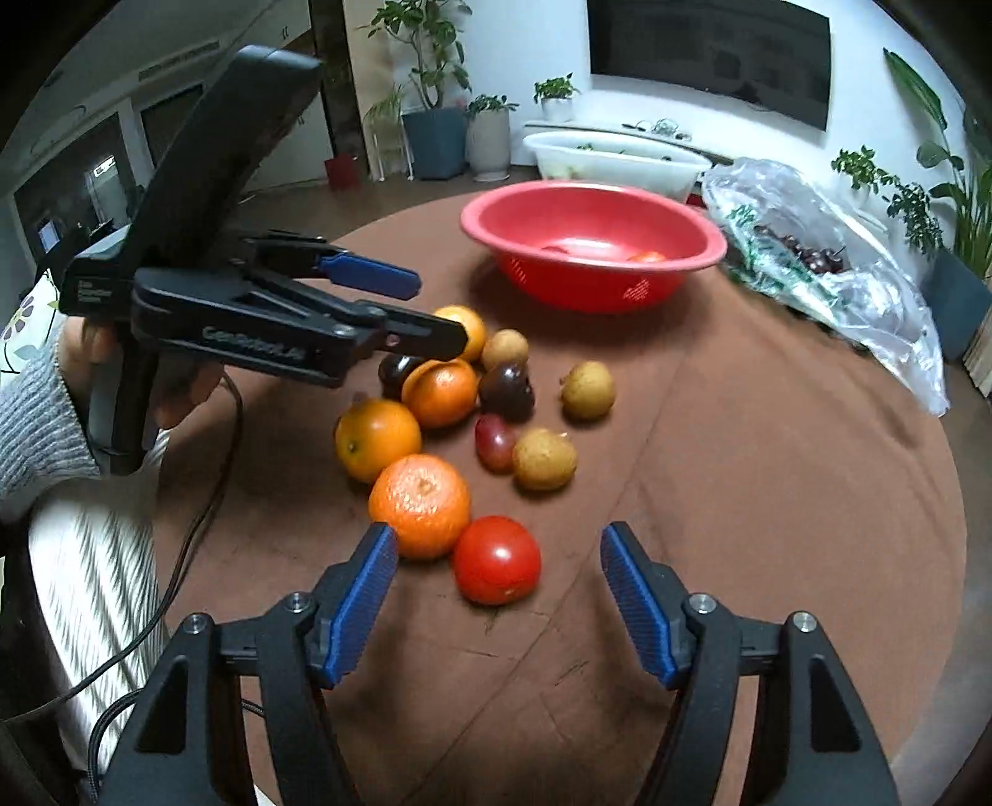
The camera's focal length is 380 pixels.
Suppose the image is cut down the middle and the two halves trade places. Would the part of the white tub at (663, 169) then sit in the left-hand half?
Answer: yes
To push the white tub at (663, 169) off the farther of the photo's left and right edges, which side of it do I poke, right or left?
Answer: right
